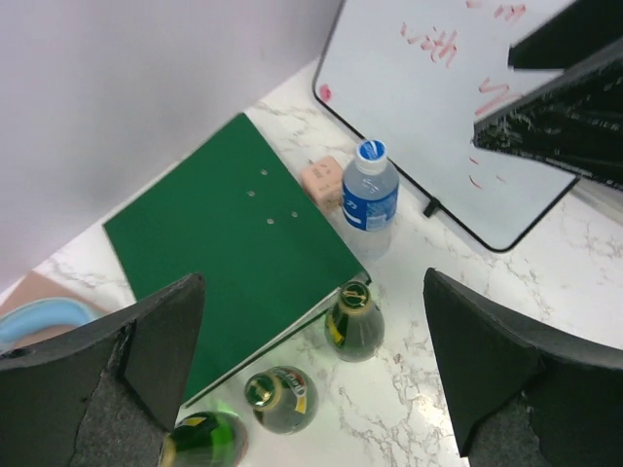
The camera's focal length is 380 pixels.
### In camera depth, does carrying the bottle cap @ x=371, y=161 to the small pink block @ x=321, y=177 take it farther from the lens or closer to the lens?
farther

### The small pink block @ x=321, y=177 is fixed in place. Closer to the camera or farther from it: which way does the green-capped bottle @ x=353, y=323 have to go to reach it?
farther

### in the photo, does the small pink block @ x=321, y=177 have to go down or up to get to the green-capped bottle @ x=353, y=323?
down

### In the camera image, which side of the hand is the bottle cap @ x=371, y=161 on: right or left?
right

### If the gripper wants to line up with the green-capped bottle @ x=353, y=323, which way should it move laterally?
right

